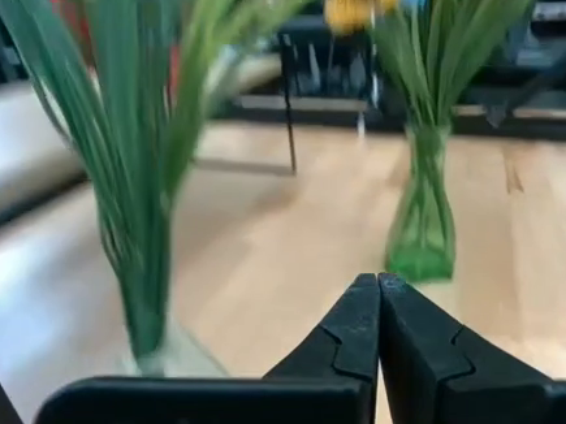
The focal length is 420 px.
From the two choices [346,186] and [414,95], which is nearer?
[414,95]

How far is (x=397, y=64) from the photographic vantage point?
0.274m

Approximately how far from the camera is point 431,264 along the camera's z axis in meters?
0.336

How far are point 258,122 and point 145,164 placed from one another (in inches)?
25.89

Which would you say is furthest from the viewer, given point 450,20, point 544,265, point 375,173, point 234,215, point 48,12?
point 375,173

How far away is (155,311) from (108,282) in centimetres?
24.0

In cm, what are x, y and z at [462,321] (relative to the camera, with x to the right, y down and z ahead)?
(13.4, 8.2, 30.0)

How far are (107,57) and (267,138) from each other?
22.66 inches

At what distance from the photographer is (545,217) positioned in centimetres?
41.4

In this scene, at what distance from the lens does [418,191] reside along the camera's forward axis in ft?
1.062

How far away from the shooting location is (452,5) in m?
0.257

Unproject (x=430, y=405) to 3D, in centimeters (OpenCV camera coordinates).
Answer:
(2.2, 2.9, 6.1)

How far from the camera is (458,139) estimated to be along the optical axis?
2.089ft

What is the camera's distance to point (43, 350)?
322 mm

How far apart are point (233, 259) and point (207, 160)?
0.912 feet

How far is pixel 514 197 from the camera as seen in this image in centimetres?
46.1

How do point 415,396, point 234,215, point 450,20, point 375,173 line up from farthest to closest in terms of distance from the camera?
point 375,173 > point 234,215 > point 450,20 > point 415,396

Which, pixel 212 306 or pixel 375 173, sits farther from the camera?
pixel 375 173

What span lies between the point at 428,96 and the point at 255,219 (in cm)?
24.3

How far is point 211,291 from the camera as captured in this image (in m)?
0.364

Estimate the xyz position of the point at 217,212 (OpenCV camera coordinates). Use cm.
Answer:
(-7.2, 0.1, 49.0)

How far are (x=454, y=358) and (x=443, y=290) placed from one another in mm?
296
